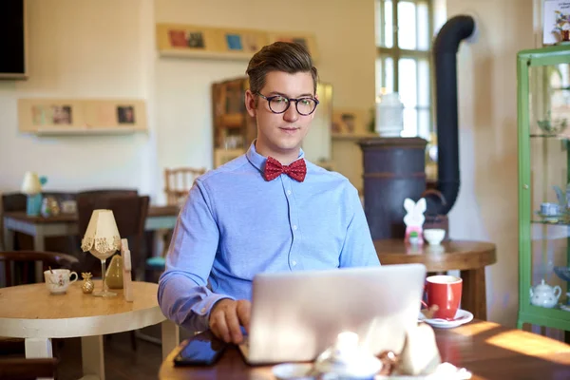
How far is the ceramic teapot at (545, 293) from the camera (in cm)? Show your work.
Edge pixels: (529, 293), (561, 293)
Physical span ≈ 16.1 cm
Apparent span = 561 − 529 = 32 px
Focal length ≈ 710 px
Distance from the camera = focal length × physical span / apparent span = 710 × 16.1 / 32 = 357.2 cm
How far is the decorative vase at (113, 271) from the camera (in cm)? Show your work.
Edge pixels: (115, 254), (115, 288)
Physical span ≈ 14.4 cm
Apparent span = 288 − 254 = 34 px
Distance from the camera = focal length × physical span / apparent span = 710 × 14.4 / 34 = 300.7 cm
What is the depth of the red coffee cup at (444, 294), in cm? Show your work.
Edge pixels: (444, 275), (444, 319)
Physical span ≈ 10.6 cm
Apparent span = 319 − 275 = 44 px
Distance from the camera = focal length × physical span / apparent span = 710 × 10.6 / 44 = 171.0 cm
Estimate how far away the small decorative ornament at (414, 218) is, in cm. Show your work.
Edge pixels: (421, 198), (420, 245)
Physical span ≈ 24.4 cm
Apparent span = √((421 − 420)² + (245 − 198)²) = 47 px
Distance from the camera = focal length × physical span / apparent span = 710 × 24.4 / 47 = 368.6 cm
